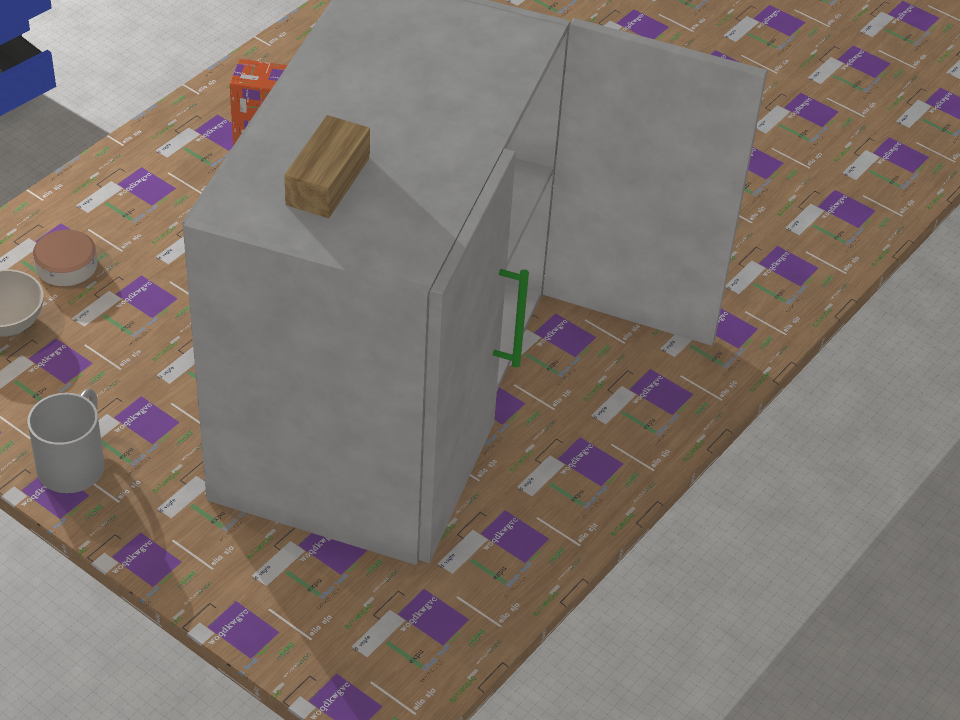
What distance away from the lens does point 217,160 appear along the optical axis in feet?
9.44

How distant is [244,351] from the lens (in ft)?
7.26

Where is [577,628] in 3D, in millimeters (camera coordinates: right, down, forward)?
(154, 425, 3096)

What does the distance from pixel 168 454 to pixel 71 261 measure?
35.1 centimetres

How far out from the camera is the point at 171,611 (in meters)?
2.32

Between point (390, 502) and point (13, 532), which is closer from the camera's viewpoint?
point (390, 502)

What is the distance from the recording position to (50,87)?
3.76 metres

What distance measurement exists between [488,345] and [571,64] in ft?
1.20

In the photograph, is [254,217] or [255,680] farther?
[255,680]

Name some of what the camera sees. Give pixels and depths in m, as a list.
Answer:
- block (327, 166): 2.109 m
- can (65, 258): 2.673 m

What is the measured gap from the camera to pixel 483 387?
241.0 cm

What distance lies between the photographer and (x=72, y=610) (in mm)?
3074

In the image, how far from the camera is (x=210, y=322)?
86.50 inches

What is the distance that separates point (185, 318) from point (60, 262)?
189 mm

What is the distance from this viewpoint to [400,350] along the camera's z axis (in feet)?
6.96

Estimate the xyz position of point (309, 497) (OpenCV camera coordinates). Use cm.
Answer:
(-20.6, 16.6, 236.5)

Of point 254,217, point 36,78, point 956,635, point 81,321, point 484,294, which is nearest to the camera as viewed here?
point 254,217

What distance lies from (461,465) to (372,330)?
0.35 m
